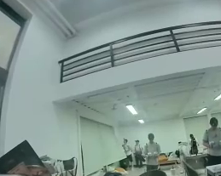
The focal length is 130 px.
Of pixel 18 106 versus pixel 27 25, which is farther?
pixel 27 25

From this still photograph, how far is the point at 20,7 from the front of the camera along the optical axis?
3216mm

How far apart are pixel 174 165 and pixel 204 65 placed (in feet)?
19.12

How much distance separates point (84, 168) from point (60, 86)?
294.5 cm

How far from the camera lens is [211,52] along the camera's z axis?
8.216 feet

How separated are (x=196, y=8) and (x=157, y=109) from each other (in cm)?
426.0

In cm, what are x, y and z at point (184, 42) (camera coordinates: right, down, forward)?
(188.1, -122.5, 304.2)

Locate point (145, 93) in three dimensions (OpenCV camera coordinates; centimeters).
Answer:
(110.8, 14.6, 400.9)

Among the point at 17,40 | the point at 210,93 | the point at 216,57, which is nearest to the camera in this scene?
the point at 216,57

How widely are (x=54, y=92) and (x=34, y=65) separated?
0.92 meters

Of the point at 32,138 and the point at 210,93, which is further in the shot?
the point at 210,93

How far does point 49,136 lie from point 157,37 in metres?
3.94

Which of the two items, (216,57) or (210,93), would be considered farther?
(210,93)

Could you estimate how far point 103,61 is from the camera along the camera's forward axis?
358.5cm

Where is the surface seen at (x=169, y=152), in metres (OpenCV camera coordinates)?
(3.610, 3.846, 6.713)

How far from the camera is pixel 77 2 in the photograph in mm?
3902

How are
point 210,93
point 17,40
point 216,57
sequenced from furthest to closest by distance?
point 210,93 > point 17,40 > point 216,57

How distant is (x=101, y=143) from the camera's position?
18.234 ft

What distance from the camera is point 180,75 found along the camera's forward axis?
106.32 inches

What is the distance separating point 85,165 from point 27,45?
4334mm

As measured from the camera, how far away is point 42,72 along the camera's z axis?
3.47 m

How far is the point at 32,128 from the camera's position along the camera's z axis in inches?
105.80

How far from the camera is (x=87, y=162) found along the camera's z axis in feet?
13.94
